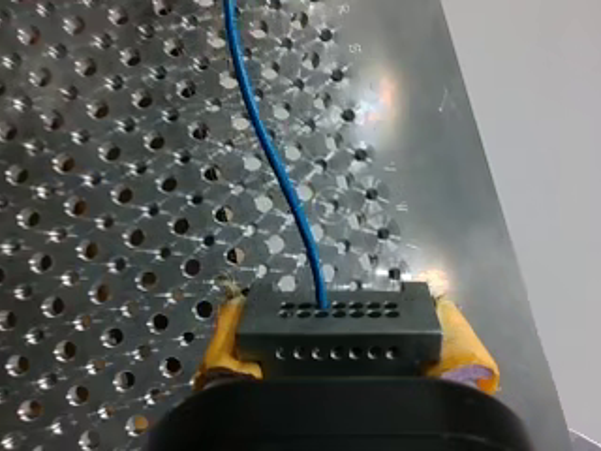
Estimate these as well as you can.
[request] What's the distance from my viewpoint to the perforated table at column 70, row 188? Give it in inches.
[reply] 10.1
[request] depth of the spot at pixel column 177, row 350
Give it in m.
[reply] 0.255
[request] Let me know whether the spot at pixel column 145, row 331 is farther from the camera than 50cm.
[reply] nope
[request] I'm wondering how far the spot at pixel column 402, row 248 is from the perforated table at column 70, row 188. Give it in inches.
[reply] 6.1
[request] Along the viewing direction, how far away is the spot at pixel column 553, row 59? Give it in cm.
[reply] 29.0
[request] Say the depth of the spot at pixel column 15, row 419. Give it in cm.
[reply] 24.6
